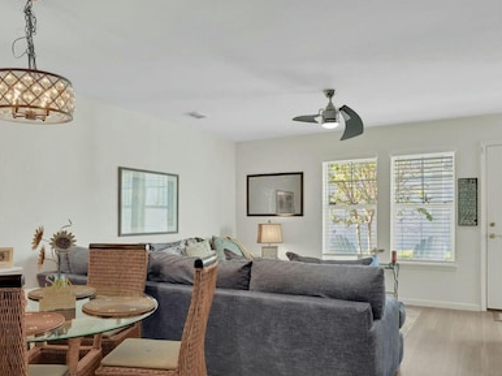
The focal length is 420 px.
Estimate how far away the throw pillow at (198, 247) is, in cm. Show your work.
Edge pixels: (184, 250), (211, 248)
True span ≈ 33.8 cm
Span in pixels = √((211 − 184)² + (250 − 248)²) = 27 px
Depth = focal length × true span / span in pixels = 420 × 33.8 / 27 = 525.8 cm
